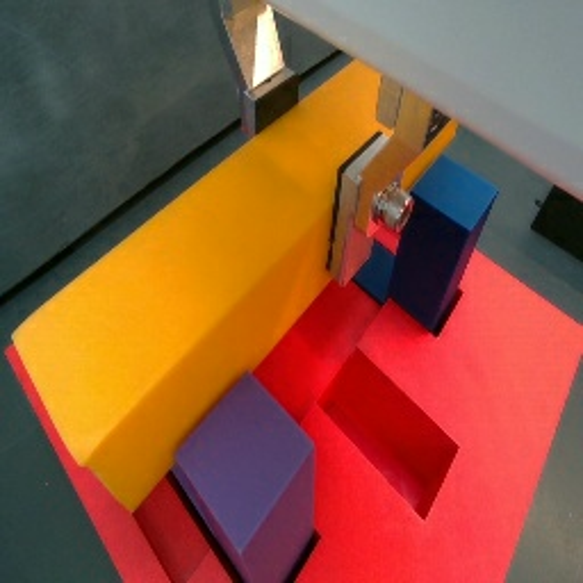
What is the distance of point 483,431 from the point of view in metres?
0.173

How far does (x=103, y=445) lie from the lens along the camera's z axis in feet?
0.254

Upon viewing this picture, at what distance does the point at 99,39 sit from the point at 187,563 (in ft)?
1.020

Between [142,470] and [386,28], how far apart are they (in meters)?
0.095

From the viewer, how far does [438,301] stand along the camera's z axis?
185mm

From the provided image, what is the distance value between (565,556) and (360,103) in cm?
21.5

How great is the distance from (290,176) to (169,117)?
10.15 inches

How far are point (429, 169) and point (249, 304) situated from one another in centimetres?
12.0

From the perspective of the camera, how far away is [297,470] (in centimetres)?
9.8

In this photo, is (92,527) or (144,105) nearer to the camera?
(92,527)

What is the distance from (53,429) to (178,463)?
109 millimetres

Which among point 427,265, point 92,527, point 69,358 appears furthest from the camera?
point 92,527

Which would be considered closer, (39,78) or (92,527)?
(92,527)

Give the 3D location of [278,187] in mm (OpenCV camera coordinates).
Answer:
(-2, -26, 118)

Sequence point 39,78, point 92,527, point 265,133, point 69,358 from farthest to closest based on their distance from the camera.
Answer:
1. point 39,78
2. point 92,527
3. point 265,133
4. point 69,358

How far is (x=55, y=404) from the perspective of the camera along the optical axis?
0.264 ft

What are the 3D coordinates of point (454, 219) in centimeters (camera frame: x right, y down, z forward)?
(7.6, -2.5, 15.8)

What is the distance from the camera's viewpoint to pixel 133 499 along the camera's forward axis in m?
0.100

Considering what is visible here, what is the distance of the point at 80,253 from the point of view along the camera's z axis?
29.5 centimetres

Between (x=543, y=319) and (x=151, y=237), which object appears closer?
(x=151, y=237)

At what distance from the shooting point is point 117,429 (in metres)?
0.079

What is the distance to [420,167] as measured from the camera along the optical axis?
0.167 metres

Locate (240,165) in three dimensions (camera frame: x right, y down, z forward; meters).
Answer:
(-0.015, -0.033, 0.122)
